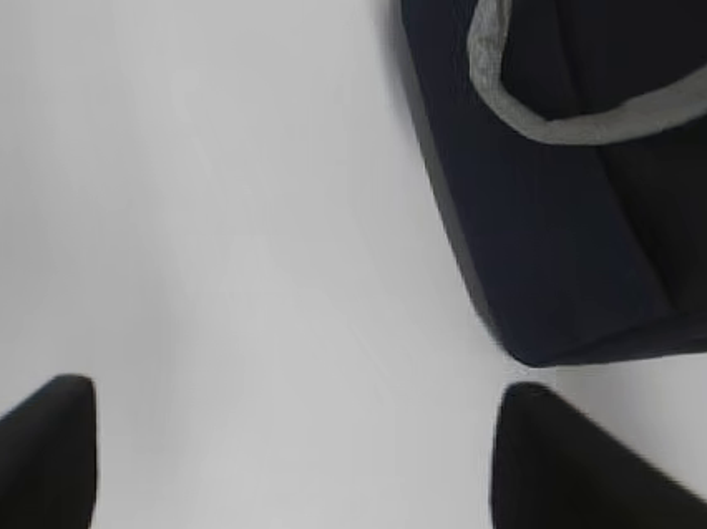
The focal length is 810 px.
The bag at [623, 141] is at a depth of 33 centimetres.
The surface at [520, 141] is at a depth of 38 centimetres.
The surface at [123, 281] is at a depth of 40 centimetres.
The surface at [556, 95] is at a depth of 35 centimetres.
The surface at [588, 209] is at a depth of 36 centimetres.
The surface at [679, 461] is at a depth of 43 centimetres.
